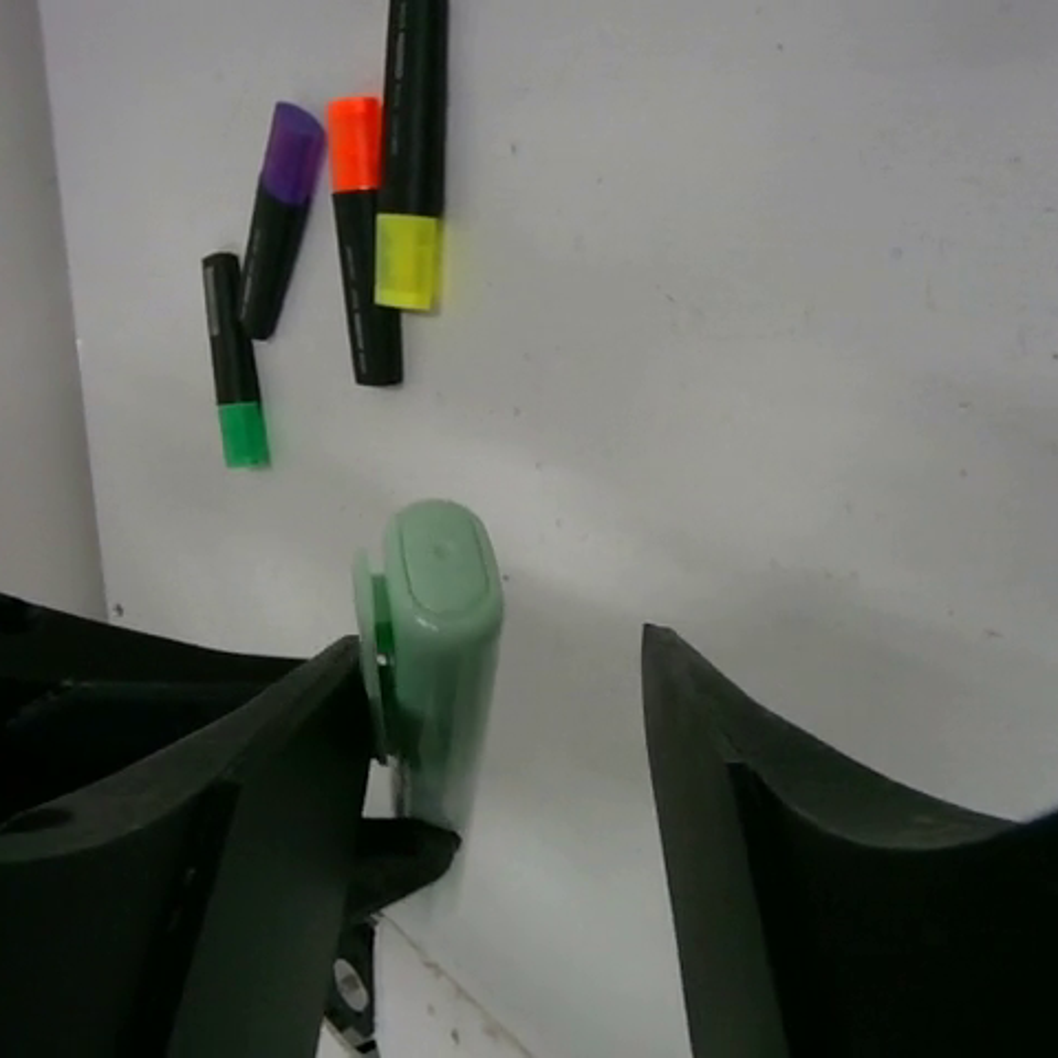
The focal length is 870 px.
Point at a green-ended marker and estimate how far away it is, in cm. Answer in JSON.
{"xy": [430, 611], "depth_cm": 10.8}
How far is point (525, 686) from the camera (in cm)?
32.9
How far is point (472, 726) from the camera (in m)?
0.122
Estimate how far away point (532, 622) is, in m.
0.318
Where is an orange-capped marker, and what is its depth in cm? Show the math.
Position in the image: (375, 340)
Endpoints: (351, 97), (378, 385)
Size in pixels = √((378 - 351)² + (385 - 97)²) = 289 px
True size ≈ 10.3 cm
Depth = focal length · true size / size in pixels = 870 · 10.3 / 289 = 31.0 cm
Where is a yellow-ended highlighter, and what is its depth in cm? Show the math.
Position in the image: (415, 65)
Endpoints: (383, 153), (445, 156)
Size in pixels = √((445 - 383)² + (156 - 153)²) = 62 px
True size ≈ 2.1 cm
Depth = focal length · true size / size in pixels = 870 · 2.1 / 62 = 29.5 cm
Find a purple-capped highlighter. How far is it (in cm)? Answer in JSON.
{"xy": [298, 137], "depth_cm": 34.6}
